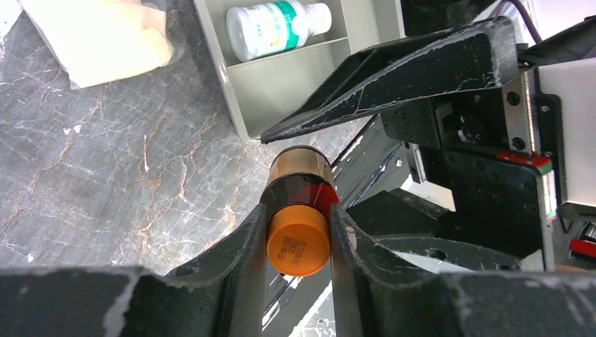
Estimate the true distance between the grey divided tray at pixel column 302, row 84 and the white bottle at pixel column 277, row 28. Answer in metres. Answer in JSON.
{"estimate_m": 0.081}
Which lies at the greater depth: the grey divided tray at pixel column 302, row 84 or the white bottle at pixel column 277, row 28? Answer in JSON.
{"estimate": "grey divided tray"}
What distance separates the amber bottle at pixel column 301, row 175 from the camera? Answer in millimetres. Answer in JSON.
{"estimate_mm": 162}
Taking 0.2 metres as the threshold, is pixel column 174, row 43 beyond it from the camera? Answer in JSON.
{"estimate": true}
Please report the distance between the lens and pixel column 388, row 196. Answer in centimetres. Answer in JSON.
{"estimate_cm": 20.7}
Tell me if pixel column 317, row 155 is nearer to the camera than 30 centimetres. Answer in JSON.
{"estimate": true}
